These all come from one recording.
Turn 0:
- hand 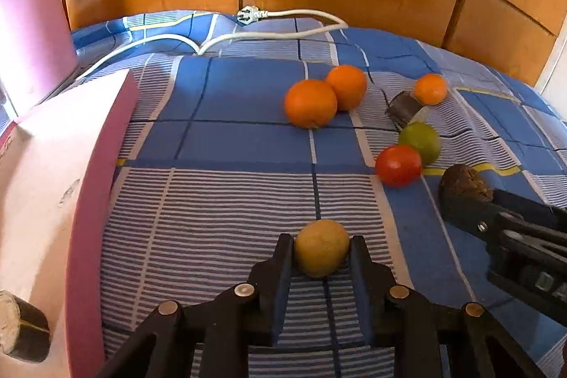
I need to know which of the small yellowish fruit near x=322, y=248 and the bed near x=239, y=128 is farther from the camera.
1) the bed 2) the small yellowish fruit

1) the bed

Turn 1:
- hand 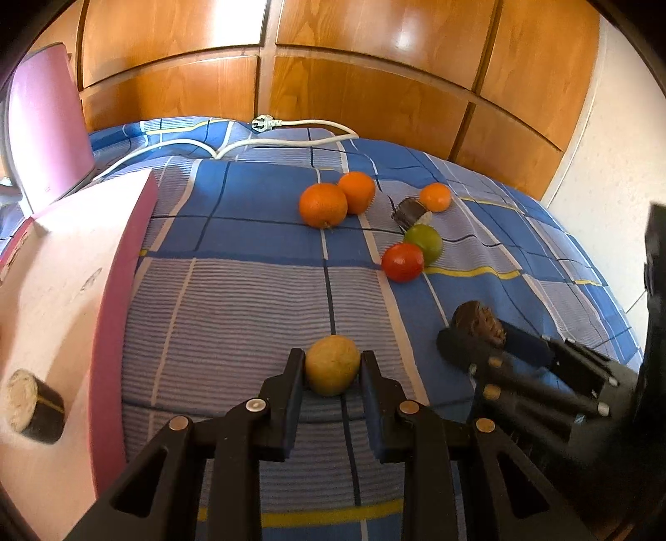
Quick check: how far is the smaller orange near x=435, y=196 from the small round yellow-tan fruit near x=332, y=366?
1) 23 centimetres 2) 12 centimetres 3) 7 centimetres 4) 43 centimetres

1) 23 centimetres

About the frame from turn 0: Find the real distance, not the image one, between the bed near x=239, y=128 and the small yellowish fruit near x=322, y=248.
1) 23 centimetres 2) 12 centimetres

2) 12 centimetres

